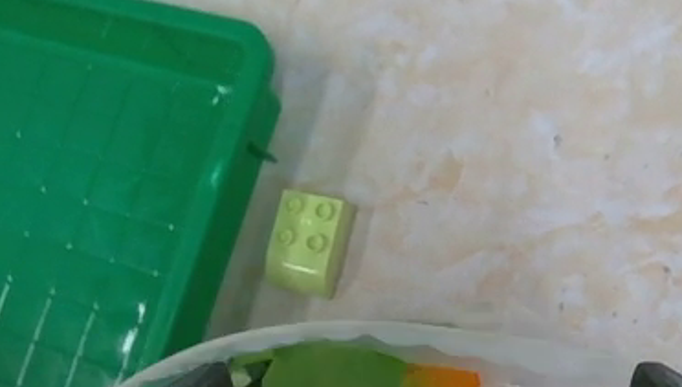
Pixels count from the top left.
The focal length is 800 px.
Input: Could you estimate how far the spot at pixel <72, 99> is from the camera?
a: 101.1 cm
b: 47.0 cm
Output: b
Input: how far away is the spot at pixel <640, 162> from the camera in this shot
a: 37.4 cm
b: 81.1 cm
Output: a
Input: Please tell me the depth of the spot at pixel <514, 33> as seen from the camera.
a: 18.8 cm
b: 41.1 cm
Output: b
